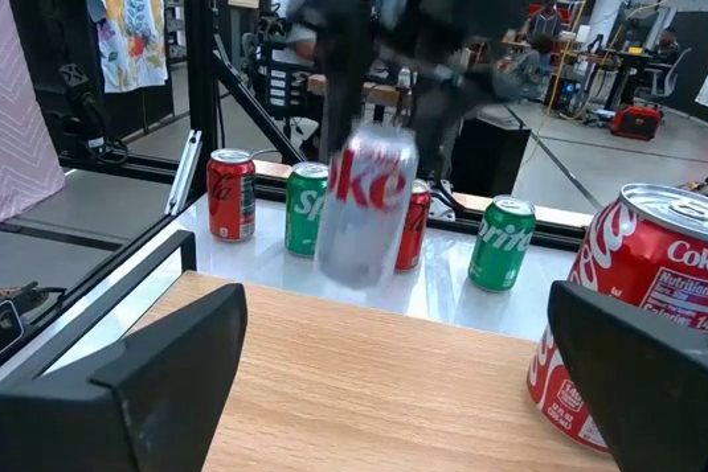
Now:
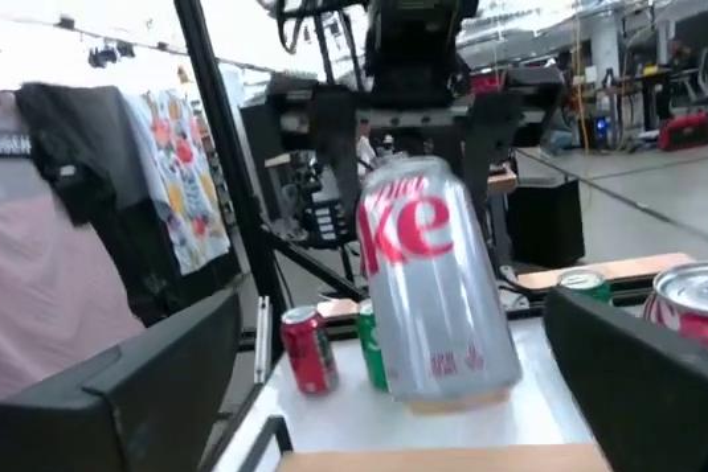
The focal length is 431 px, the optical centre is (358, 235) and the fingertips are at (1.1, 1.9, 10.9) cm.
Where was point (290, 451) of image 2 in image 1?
[193, 271]
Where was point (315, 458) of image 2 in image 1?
[215, 282]
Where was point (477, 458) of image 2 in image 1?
[375, 318]
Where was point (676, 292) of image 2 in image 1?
[639, 202]
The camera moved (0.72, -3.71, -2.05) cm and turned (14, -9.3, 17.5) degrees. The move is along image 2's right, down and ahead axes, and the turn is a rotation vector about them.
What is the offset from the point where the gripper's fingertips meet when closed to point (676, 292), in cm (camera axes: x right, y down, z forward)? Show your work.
Same point in image 1: (639, 202)
Lens distortion: small
Corrected for the turn = (639, 202) rotated by (-14, 9.3, -17.5) degrees = (735, 204)
Shift in y = 204 - 292 = -88 px
Pixels from centre = 204 - 235 = -31 px
Depth = (focal length * move down - pixels from centre * move ahead) / shift = (431 * (-3.71) - (-31) * (-2.05)) / (-88) = (-1599.01 - 63.55) / (-88) = -1662.56 / (-88) = 18.9 cm
Right of the camera ~ 14.2 cm
Down from the camera ~ 2.5 cm
From the fingertips = (right, down, depth) - fingertips = (14.2, 2.5, 18.9) - (1.1, 1.9, 10.9) = (13.1, 0.6, 8.0) cm
Between the fingers? no
